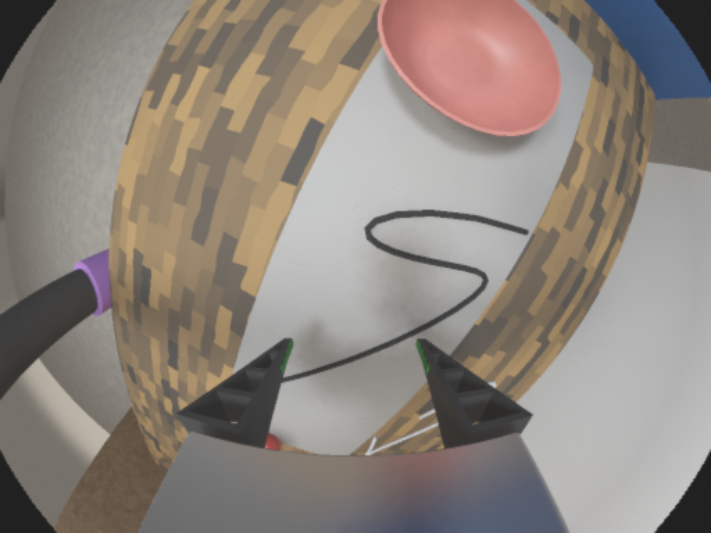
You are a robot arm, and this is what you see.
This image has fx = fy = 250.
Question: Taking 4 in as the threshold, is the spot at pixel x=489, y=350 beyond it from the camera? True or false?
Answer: true

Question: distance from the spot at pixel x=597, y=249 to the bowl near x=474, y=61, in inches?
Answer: That's roughly 10.4 in.

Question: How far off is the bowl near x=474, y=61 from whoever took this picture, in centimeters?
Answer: Roughly 15.0 cm from the viewpoint.

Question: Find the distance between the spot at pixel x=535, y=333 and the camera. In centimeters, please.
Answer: I'd estimate 24.7 cm.

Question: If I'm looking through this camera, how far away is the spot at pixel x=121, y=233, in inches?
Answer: I'd estimate 8.2 in.

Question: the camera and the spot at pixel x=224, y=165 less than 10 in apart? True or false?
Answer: true

